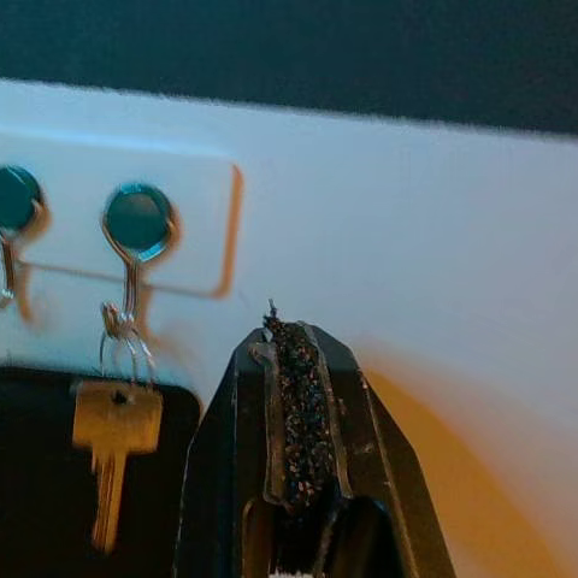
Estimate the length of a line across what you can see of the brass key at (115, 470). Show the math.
Actual size ≈ 5.0 cm
Edge pixels: (111, 552), (120, 381)
Size in pixels = √((120 - 111)² + (552 - 381)²) = 171 px
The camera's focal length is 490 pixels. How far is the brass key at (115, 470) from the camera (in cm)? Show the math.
Distance = focal length · actual size / size in pixels = 490 · 5.0 / 171 = 14.3 cm
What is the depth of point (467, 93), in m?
0.12
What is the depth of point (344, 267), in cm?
12.9
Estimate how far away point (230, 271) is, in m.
0.14
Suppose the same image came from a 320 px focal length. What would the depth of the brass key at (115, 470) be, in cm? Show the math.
Distance = focal length · actual size / size in pixels = 320 · 5.0 / 171 = 9.4 cm
